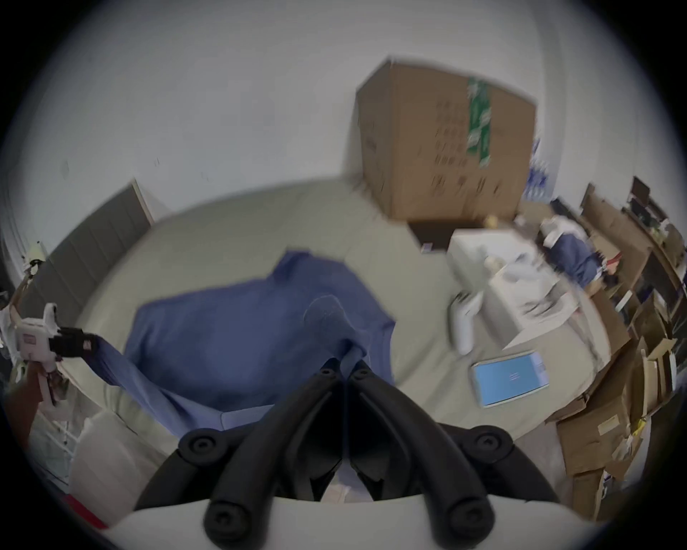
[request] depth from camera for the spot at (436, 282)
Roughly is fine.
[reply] 41 cm
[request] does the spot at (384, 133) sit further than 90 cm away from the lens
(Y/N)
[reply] N
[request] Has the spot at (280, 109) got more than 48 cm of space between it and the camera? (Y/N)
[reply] Y
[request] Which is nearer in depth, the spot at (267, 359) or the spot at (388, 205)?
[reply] the spot at (267, 359)
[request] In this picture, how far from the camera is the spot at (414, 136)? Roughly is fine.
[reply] 43 cm
